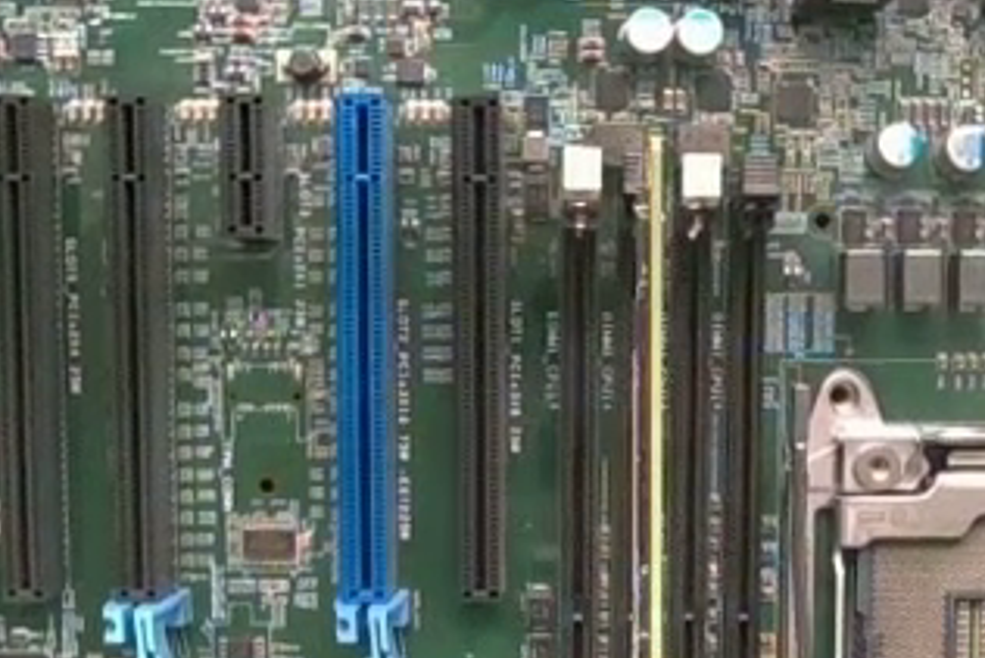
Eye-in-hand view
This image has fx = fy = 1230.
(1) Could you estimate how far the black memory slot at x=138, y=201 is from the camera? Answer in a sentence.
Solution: It's 0.216 m away.
